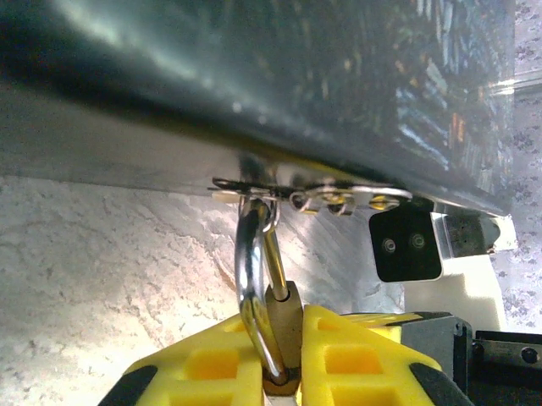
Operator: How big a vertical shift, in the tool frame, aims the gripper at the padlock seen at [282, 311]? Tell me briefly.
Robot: 0.4 inches up.
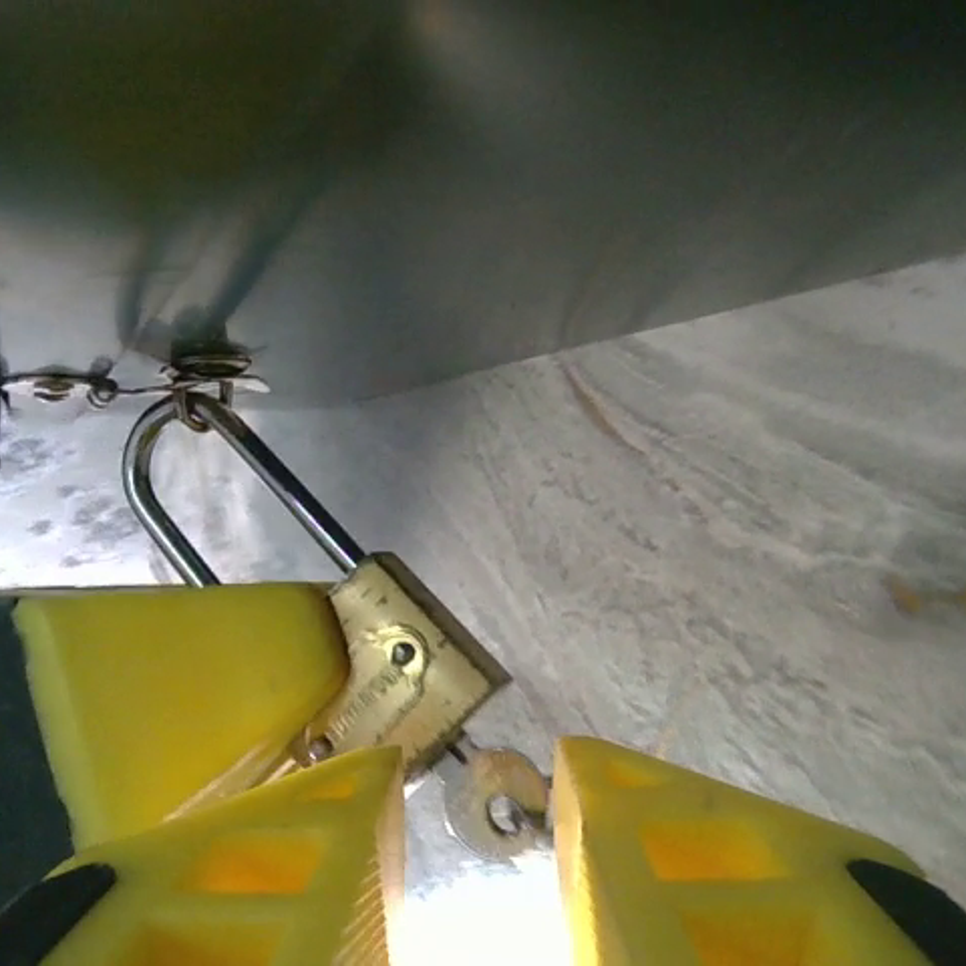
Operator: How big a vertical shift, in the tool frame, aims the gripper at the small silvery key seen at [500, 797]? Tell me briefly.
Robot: 0.4 inches down.
